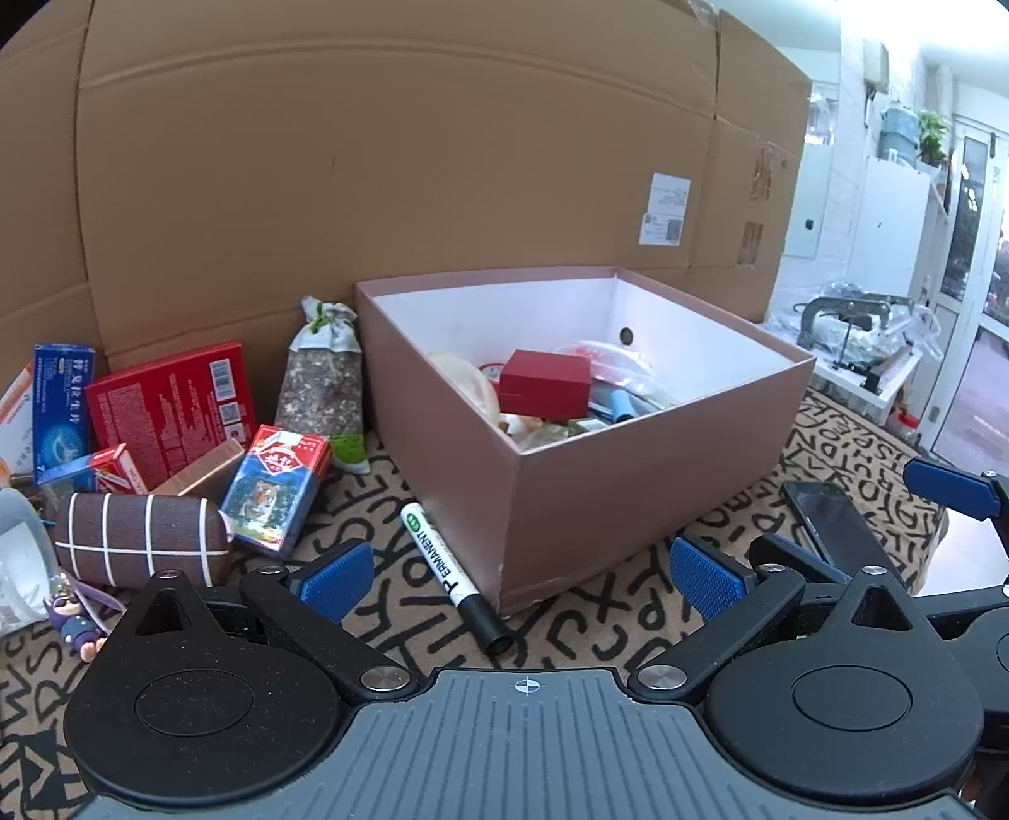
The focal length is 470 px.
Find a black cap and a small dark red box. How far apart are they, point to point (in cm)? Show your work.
Black cap: at (484, 624), depth ≈ 23.7 cm
Small dark red box: at (546, 379), depth ≈ 35.5 cm
Offset across the image ≈ 14.7 cm
Depth offset = 35.5 - 23.7 = 11.8 cm
Total distance = sqrt(offset across the image^2 + depth offset^2) = sqrt(14.7^2 + 11.8^2) = 18.9 cm
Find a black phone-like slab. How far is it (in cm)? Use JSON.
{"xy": [827, 524], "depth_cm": 33.0}
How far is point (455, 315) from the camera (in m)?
0.438
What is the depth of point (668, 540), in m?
0.320
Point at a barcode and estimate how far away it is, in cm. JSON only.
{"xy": [222, 380], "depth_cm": 30.2}
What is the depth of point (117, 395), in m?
0.252
